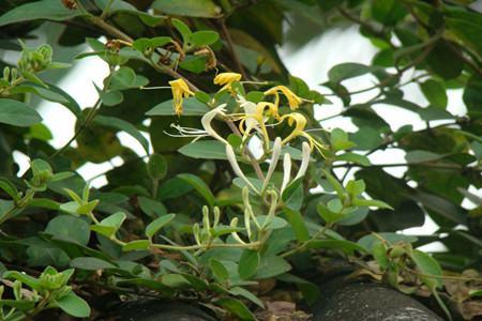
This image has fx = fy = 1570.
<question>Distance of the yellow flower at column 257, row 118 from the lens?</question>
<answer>The camera is 950 millimeters from the yellow flower at column 257, row 118.</answer>
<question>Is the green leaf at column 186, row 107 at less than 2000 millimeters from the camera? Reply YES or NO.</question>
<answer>YES.</answer>
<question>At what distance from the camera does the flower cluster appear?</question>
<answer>Around 959 millimeters.</answer>
